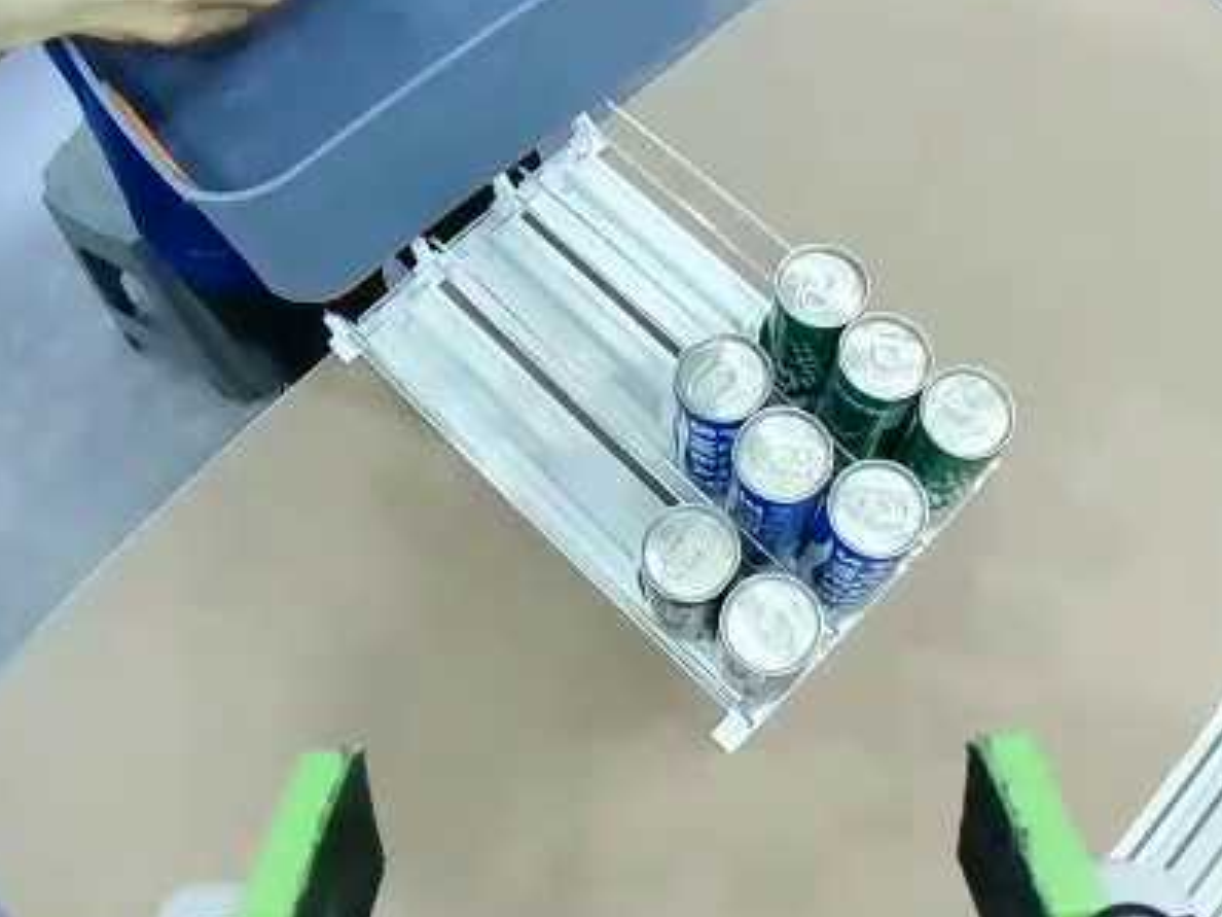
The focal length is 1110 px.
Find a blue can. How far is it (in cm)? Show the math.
Position in the image: (868, 529)
Edges: (818, 515), (901, 556)
Apparent size = √((901 − 818)² + (556 − 515)²) = 93 px
Physical size ≈ 4.6 cm
Depth = focal length × physical size ÷ apparent size = 1110 × 4.6 ÷ 93 = 54.9 cm
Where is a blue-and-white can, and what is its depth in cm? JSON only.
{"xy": [723, 375], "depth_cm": 57.8}
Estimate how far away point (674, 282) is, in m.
0.749
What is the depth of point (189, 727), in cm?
64.6
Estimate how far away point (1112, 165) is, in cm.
79.0
